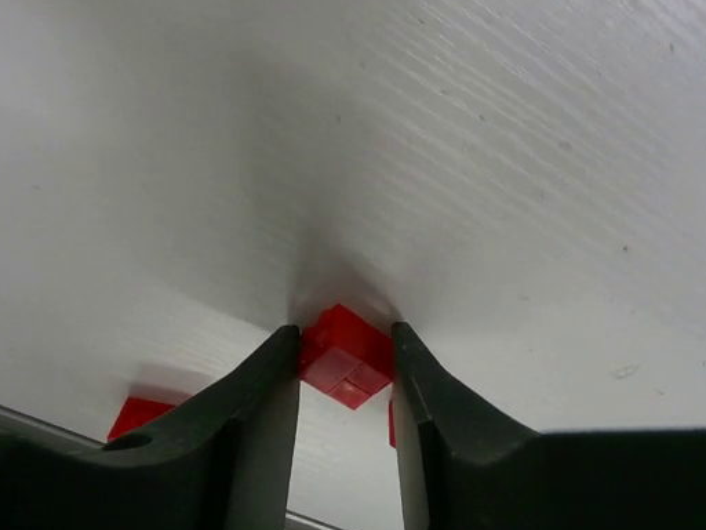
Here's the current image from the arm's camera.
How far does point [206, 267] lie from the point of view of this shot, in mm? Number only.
141
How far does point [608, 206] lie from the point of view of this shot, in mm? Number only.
126
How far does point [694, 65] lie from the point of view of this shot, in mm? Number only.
107
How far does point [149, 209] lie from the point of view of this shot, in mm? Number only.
132
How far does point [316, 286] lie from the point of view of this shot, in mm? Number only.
143
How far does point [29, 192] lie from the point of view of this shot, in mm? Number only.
131
